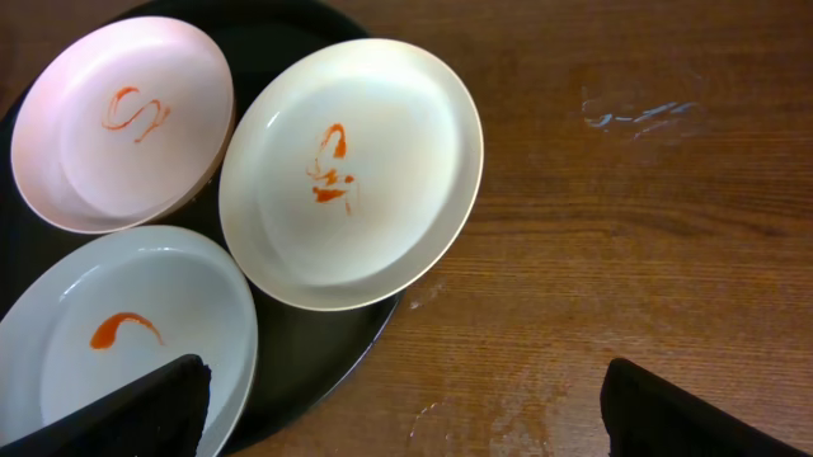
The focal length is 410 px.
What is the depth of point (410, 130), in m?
0.279
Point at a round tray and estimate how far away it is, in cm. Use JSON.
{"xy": [267, 32], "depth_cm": 35.4}
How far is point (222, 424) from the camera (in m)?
0.249
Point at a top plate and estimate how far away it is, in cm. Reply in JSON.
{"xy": [353, 163], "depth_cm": 28.5}
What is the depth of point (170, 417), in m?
0.081
